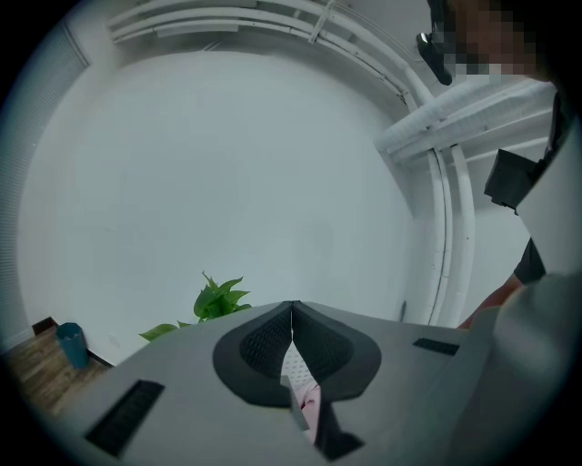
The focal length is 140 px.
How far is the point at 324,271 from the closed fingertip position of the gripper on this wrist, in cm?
61.7

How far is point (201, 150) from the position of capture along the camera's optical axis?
0.525m

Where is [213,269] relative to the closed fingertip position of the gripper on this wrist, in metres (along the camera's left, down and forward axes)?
(0.340, 0.096, 0.427)

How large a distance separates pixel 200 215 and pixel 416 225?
1568mm

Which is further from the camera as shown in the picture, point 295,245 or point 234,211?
point 295,245

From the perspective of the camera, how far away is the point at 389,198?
87.2 cm

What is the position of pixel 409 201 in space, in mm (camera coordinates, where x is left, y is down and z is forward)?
(-1049, -296, 967)

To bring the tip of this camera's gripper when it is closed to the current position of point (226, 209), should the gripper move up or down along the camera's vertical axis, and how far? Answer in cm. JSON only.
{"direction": "up", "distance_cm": 16.4}

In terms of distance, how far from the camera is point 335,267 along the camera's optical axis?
27.87 inches

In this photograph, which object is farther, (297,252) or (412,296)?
(412,296)

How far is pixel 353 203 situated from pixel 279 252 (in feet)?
1.695

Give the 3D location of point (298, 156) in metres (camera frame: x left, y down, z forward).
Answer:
(-0.044, -0.418, 0.665)

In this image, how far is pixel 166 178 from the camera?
0.477 meters

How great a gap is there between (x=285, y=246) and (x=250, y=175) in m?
0.370

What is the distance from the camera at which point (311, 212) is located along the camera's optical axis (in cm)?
67.5

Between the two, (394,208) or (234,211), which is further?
(394,208)

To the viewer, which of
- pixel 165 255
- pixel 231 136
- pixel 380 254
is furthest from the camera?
pixel 380 254

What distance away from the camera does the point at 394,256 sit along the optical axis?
0.871 metres

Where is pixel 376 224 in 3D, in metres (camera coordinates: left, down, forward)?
(-0.570, -0.071, 0.816)

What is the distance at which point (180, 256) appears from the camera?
0.496 meters

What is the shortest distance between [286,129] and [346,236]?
68.1 cm

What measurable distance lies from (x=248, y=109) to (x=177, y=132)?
1.307ft

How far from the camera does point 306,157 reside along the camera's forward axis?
67.8 cm

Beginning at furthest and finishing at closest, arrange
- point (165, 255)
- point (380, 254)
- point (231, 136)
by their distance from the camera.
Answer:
point (380, 254), point (231, 136), point (165, 255)

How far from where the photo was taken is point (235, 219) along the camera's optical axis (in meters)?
0.571

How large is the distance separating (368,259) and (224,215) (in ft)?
2.768

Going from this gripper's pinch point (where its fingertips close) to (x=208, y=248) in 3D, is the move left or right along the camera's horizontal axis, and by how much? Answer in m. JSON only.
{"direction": "left", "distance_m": 0.356}
